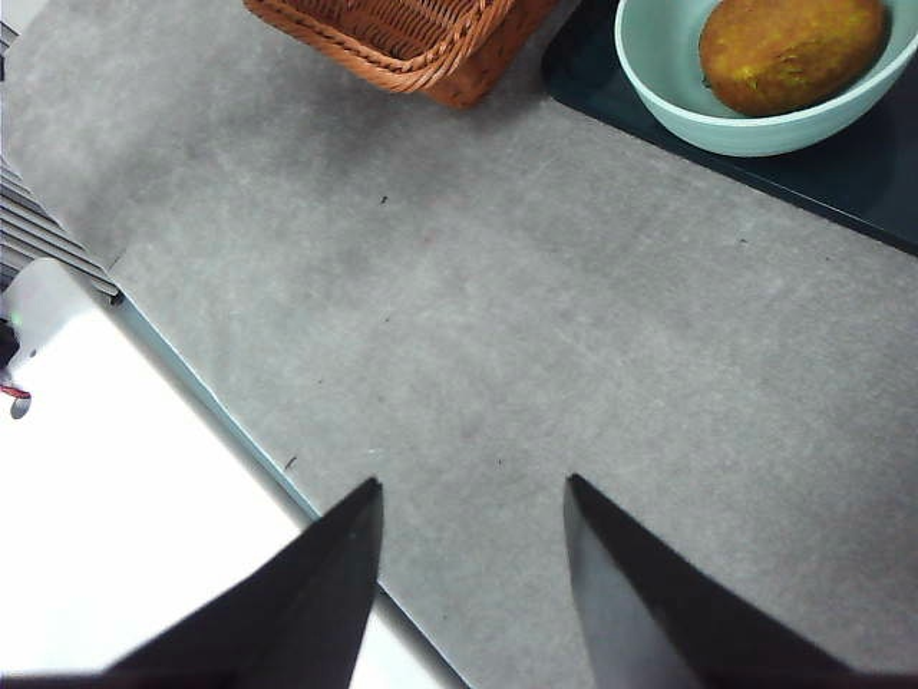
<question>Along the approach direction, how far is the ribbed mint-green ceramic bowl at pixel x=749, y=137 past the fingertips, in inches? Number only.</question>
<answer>6.5</answer>
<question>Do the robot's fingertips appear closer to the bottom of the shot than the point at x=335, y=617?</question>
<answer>No.</answer>
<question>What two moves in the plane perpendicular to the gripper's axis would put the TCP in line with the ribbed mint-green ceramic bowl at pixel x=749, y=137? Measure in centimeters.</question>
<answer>11.0 right, then 5.5 up</answer>
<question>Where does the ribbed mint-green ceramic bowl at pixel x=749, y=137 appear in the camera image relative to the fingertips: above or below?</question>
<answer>Above.</answer>
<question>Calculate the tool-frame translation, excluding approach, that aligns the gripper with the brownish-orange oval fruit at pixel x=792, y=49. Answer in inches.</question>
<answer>5.1 right, then 3.4 up</answer>
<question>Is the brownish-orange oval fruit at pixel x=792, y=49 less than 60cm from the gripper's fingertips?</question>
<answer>Yes.</answer>
